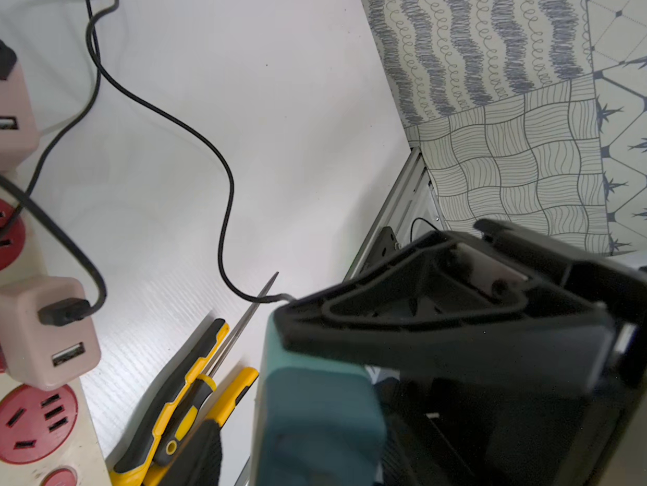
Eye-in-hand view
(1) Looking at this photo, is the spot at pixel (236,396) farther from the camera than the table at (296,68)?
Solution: no
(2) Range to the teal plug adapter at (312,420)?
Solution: 7.3 cm
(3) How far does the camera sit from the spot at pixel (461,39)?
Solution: 51.5 cm
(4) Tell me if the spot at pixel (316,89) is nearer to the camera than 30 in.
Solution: yes
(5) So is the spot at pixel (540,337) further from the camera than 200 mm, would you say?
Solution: no
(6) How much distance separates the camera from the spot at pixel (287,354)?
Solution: 8.9 cm
